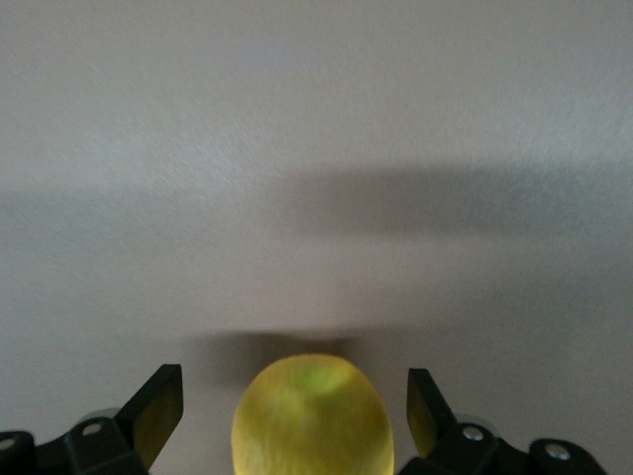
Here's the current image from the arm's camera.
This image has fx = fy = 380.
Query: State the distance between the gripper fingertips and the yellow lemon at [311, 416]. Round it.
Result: ~1 inch.
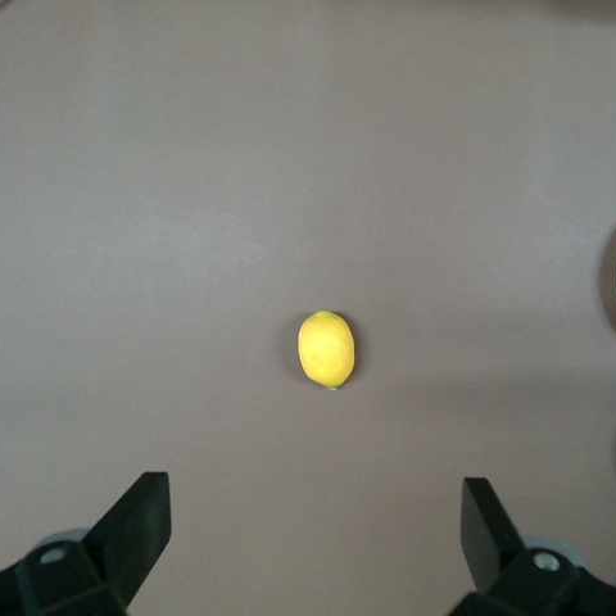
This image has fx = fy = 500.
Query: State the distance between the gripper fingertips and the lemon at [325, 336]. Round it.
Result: ~15 inches.
